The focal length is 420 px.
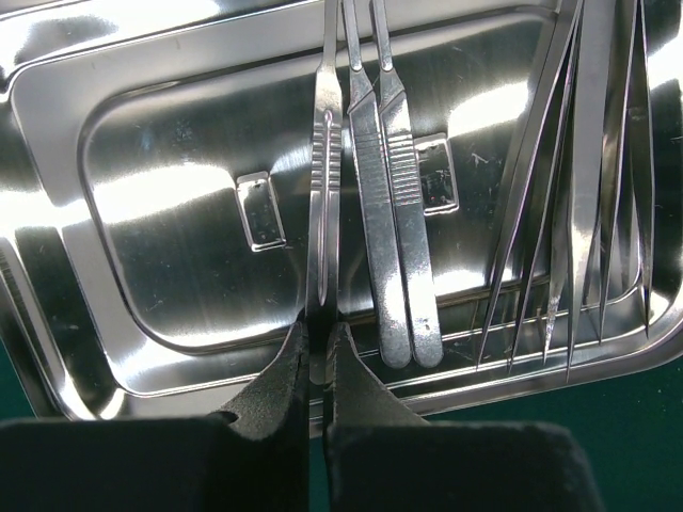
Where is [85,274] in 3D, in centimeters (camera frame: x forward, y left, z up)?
(14.6, 9.3, -0.5)

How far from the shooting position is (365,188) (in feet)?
0.462

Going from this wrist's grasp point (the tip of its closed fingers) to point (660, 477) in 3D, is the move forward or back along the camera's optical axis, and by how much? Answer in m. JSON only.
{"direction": "forward", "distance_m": 0.021}

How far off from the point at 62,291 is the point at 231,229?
2.59 inches

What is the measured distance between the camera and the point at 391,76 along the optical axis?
0.134 m

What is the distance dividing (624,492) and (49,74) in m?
0.265

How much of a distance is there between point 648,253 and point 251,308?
5.65 inches

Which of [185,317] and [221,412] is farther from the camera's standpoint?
[185,317]

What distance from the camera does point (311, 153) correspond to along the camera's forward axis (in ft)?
0.455

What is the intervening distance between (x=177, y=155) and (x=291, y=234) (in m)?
0.046

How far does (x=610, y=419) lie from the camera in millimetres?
164

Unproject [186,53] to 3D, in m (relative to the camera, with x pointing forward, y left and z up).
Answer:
(0.131, 0.052, 0.066)

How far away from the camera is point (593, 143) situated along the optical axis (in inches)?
5.48

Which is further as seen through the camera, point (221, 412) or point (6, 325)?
point (6, 325)

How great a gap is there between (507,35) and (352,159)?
0.063m

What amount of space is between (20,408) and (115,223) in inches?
3.29

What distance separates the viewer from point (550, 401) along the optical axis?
162 mm

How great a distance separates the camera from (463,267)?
0.149 metres

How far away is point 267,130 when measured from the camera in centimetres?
13.7

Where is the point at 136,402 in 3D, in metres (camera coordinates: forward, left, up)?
(0.157, 0.081, -0.055)

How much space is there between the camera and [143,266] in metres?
0.146

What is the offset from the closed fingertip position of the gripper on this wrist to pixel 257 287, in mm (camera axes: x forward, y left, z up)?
(0, 24, 14)

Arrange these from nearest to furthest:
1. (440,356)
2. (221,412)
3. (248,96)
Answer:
(221,412) → (248,96) → (440,356)

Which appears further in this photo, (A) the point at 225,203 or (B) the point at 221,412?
(A) the point at 225,203

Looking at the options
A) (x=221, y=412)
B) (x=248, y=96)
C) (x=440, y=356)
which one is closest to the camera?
(x=221, y=412)

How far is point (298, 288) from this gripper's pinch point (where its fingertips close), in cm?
1.7

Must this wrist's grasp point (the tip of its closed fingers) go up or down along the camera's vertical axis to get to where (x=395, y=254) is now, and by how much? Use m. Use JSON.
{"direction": "up", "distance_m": 0.026}
